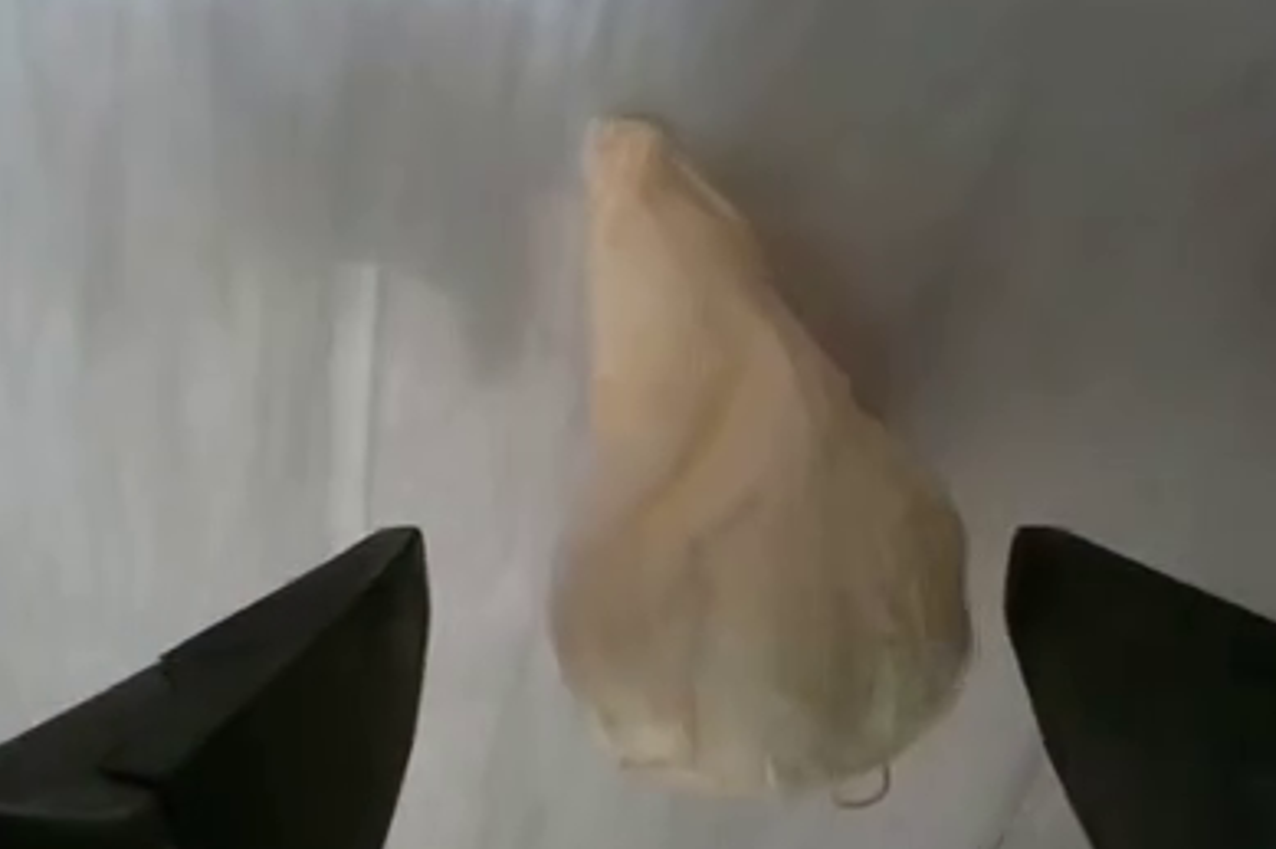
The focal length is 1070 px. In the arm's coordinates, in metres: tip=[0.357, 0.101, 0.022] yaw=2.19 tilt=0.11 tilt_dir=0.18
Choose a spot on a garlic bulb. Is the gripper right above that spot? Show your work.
Garlic bulb: at (749, 535)
Spot straight below the gripper: (718, 581)
Gap right in the picture ≈ 0.003 m
Gap up in the picture ≈ 0.005 m
Picture right, in the arm's axes = (cos(yaw), sin(yaw)) = (cos(2.19), sin(2.19)) = (-0.580, 0.814)
Picture up, in the arm's axes = (-sin(yaw), cos(yaw)) = (-0.814, -0.580)
Move = gap right · picture right + gap up · picture up = 0.003 · (-0.580, 0.814) + 0.005 · (-0.814, -0.580) = (-0.006, 0.000) m
New position = tip + move = (0.357, 0.101) + (-0.006, 0.000) = (0.351, 0.101) m
Length of the move = √((-0.006)² + 0.000²) = 0.006 m
Lined up (within 0.02 m)? 0.006 < 0.02, so yes
